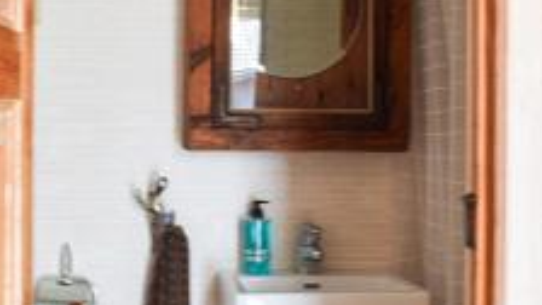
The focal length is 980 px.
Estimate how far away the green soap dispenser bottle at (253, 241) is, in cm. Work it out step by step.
Edges: (255, 198), (255, 275)
Physical size ≈ 22.4 cm
Size in pixels = 275 − 198 = 77 px
Distance = focal length × physical size ÷ size in pixels = 980 × 22.4 ÷ 77 = 285.1 cm
